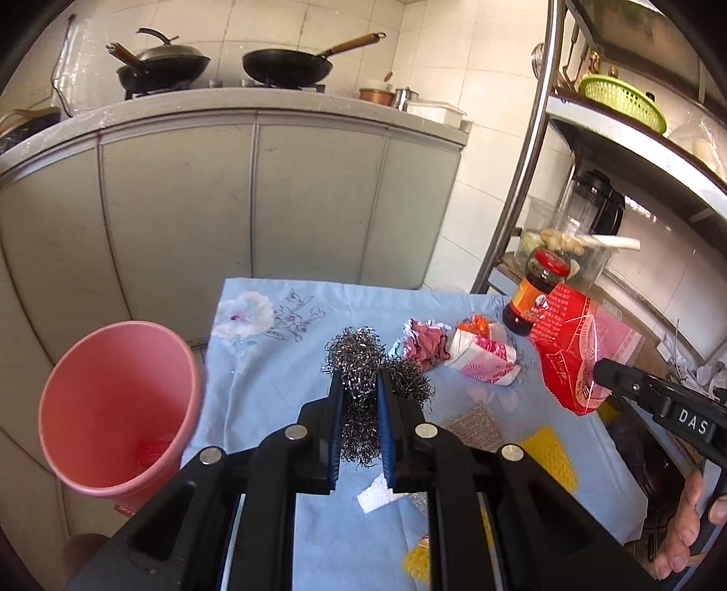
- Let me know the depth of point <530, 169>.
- ~42.0cm
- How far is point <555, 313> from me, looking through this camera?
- ~16.2cm
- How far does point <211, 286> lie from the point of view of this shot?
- ~71.5cm
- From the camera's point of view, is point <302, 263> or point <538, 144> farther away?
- point <302, 263>
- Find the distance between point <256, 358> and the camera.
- ~27.7cm
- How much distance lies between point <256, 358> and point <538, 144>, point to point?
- ~58.5cm
